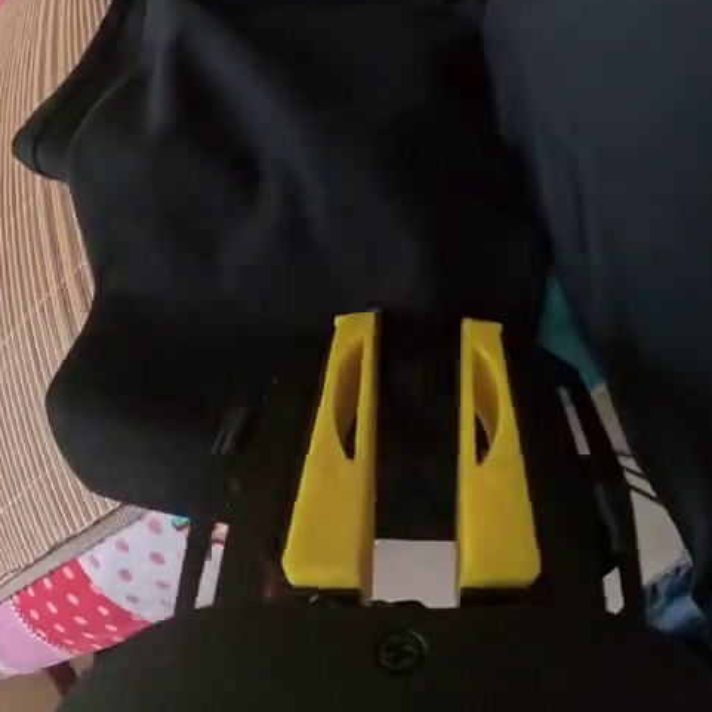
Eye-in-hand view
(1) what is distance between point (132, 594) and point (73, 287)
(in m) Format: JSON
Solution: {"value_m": 0.182}
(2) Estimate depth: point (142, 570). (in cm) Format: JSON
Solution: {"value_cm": 20.1}
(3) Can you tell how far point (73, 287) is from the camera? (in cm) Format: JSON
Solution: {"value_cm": 22.6}
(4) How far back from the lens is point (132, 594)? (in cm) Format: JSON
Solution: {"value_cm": 20.5}
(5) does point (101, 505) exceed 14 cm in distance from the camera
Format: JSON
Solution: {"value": true}
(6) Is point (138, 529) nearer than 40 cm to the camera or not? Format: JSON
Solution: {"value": true}
